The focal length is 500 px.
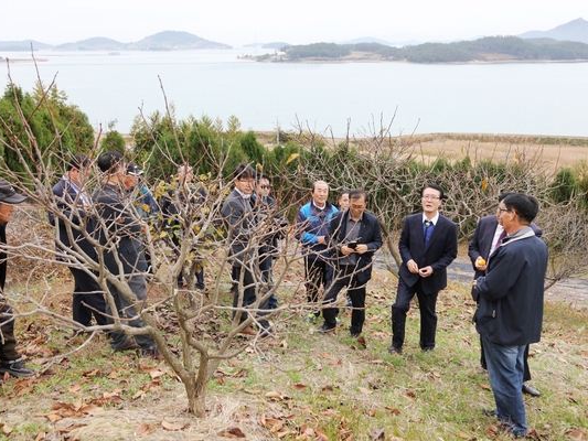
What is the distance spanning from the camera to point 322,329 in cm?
653

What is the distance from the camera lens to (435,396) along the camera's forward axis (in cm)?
505

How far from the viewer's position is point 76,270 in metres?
5.32

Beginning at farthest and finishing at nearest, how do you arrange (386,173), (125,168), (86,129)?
(86,129), (386,173), (125,168)

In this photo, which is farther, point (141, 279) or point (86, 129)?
point (86, 129)

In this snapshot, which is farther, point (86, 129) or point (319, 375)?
point (86, 129)

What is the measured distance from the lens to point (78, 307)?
5.60m

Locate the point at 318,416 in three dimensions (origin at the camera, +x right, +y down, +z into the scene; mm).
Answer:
(206, 1659, 4255)

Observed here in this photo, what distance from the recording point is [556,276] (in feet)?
33.9

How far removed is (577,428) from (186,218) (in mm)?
4135

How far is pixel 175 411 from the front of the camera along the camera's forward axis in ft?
13.1

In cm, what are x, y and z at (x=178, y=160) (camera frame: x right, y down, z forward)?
(-336, -175, 1466)

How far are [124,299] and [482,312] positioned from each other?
3.62 metres

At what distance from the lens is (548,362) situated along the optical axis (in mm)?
6360

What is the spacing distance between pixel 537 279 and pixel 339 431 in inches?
83.0

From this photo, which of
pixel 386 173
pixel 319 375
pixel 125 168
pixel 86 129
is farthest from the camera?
pixel 86 129

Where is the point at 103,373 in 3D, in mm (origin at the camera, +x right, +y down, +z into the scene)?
(-1819, 1457, 4820)

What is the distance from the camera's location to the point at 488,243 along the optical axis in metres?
5.36

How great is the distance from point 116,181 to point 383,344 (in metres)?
3.76

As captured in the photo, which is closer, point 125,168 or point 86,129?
point 125,168

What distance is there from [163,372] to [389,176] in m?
5.46

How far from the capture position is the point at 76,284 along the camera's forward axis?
5558 mm

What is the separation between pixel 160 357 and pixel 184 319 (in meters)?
2.11
